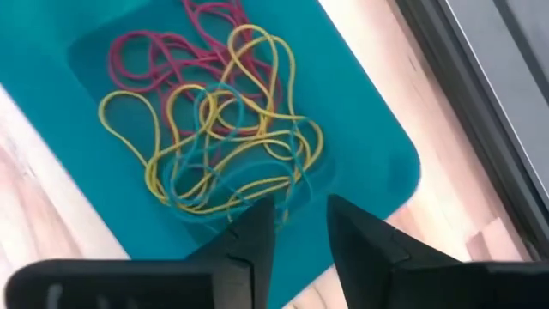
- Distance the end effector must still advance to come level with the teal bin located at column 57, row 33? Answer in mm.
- about 65 mm
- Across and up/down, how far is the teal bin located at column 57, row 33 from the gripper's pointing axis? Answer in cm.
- left by 12.7 cm; up by 6.6 cm
